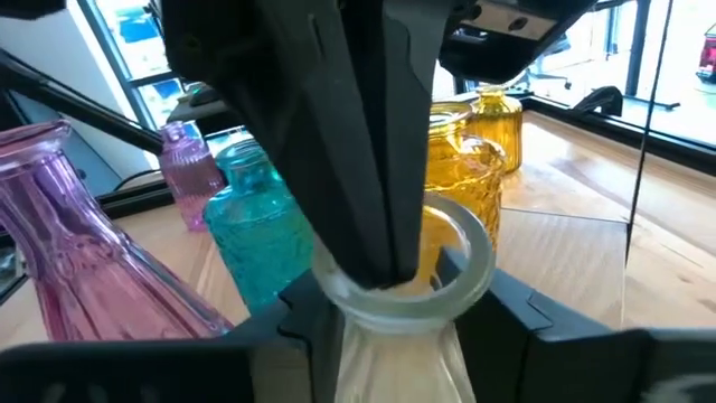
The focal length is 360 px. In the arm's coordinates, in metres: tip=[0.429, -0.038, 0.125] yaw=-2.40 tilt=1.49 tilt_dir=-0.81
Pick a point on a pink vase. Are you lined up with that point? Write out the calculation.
Pink vase: at (67, 258)
Spot straight below the gripper: below the picture
Error right in the picture ≈ -0.101 m
Error up in the picture ≈ 0.003 m
Picture right, in the arm's axes = (cos(yaw), sin(yaw)) = (cos(-2.40), sin(-2.40)) = (-0.737, -0.675)
Picture up, in the arm's axes = (-sin(yaw), cos(yaw)) = (0.675, -0.737)
Move = error right × picture right + error up × picture up = -0.101 × (-0.737, -0.675) + 0.003 × (0.675, -0.737) = (0.076, 0.066) m
New position = tip + move = (0.429, -0.038) + (0.076, 0.066) = (0.505, 0.028) m
Length of the move = √(0.076² + 0.066²) = 0.101 m
Lined up (within 0.02 m)? 0.101 ≥ 0.02, so no
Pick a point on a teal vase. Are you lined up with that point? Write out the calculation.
Teal vase: at (258, 218)
Spot straight below the gripper: below the picture
Error right in the picture ≈ -0.057 m
Error up in the picture ≈ 0.046 m
Picture right, in the arm's axes = (cos(yaw), sin(yaw)) = (cos(-2.40), sin(-2.40)) = (-0.737, -0.675)
Picture up, in the arm's axes = (-sin(yaw), cos(yaw)) = (0.675, -0.737)
Move = error right × picture right + error up × picture up = -0.057 × (-0.737, -0.675) + 0.046 × (0.675, -0.737) = (0.073, 0.005) m
New position = tip + move = (0.429, -0.038) + (0.073, 0.005) = (0.502, -0.033) m
Length of the move = √(0.073² + 0.005²) = 0.073 m
Lined up (within 0.02 m)? 0.073 ≥ 0.02, so no
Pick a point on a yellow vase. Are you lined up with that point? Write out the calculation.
Yellow vase: at (464, 168)
Spot straight below the gripper: below the picture
Error right in the picture ≈ 0.038 m
Error up in the picture ≈ 0.077 m
Picture right, in the arm's axes = (cos(yaw), sin(yaw)) = (cos(-2.40), sin(-2.40)) = (-0.737, -0.675)
Picture up, in the arm's axes = (-sin(yaw), cos(yaw)) = (0.675, -0.737)
Move = error right × picture right + error up × picture up = 0.038 × (-0.737, -0.675) + 0.077 × (0.675, -0.737) = (0.024, -0.082) m
New position = tip + move = (0.429, -0.038) + (0.024, -0.082) = (0.453, -0.120) m
Length of the move = √(0.024² + (-0.082)²) = 0.085 m
Lined up (within 0.02 m)? 0.085 ≥ 0.02, so no
